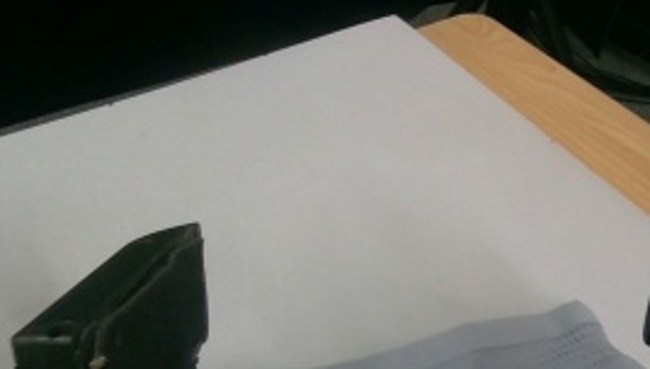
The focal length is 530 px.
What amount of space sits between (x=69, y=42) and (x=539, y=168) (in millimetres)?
458

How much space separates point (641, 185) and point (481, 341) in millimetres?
219

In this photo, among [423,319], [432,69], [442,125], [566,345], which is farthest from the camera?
[432,69]

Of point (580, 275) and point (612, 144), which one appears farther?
point (612, 144)

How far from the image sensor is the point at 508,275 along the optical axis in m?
0.275

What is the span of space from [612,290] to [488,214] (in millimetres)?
79

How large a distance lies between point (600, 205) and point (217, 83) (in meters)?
0.284

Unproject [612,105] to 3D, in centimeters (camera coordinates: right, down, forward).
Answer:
(22.6, -6.3, 40.1)

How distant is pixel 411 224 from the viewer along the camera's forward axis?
12.00 inches

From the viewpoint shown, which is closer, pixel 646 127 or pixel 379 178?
pixel 379 178

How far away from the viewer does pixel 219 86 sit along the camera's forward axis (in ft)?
1.349

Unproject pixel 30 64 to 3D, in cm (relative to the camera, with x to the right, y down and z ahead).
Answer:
(-27.9, -11.3, 53.6)

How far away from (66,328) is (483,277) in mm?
245

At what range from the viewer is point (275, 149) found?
359 mm

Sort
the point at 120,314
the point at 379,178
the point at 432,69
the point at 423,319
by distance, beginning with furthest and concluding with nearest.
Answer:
the point at 432,69 > the point at 379,178 > the point at 423,319 > the point at 120,314

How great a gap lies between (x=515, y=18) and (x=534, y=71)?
39.01 inches

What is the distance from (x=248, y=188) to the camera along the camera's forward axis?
1.097 ft

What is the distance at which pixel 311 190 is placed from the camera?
1.083 feet

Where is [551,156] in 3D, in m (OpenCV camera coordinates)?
(0.149, -0.019, 0.337)

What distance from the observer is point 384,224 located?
0.306m

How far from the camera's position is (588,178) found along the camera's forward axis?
321mm

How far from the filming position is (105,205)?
0.330 metres

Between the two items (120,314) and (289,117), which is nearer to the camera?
(120,314)
